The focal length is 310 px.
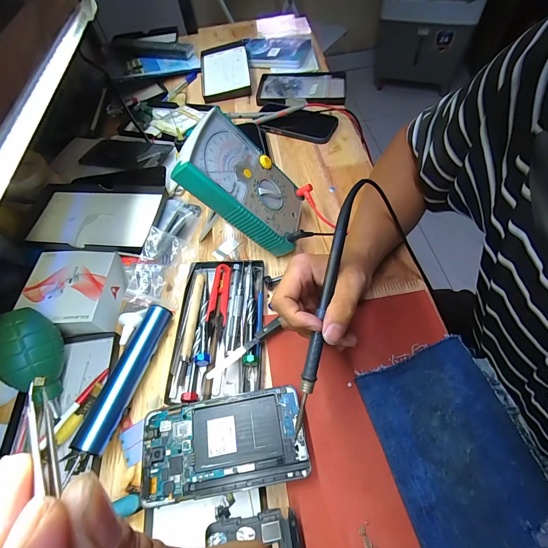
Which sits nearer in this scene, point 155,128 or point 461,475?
point 461,475

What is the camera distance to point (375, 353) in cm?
32.8

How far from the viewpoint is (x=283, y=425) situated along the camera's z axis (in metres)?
0.286

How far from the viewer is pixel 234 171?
0.351m

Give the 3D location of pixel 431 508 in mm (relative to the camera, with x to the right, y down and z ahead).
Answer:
(131, 195, 254)

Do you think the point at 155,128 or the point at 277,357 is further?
the point at 155,128

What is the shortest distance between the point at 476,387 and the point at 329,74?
62.8 centimetres

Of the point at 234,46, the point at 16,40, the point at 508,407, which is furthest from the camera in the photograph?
the point at 234,46

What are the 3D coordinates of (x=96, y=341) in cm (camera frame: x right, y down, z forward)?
(-21.5, 8.1, 36.9)

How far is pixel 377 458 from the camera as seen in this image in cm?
27.9

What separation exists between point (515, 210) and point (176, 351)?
343 millimetres

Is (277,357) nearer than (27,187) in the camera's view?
Yes

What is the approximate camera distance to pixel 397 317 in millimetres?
350

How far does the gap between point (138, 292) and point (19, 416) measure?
179mm

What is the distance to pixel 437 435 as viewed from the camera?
282 mm

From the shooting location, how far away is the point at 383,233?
0.350 m

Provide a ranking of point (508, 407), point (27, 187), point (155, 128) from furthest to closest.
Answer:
point (155, 128)
point (27, 187)
point (508, 407)

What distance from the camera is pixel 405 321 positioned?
0.349 metres

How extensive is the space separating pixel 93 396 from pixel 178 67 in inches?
29.07

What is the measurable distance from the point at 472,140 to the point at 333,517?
0.351 metres

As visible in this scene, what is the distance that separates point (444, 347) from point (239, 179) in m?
0.291

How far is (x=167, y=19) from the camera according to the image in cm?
83.5

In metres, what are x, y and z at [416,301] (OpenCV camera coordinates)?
(0.168, 0.032, 0.361)
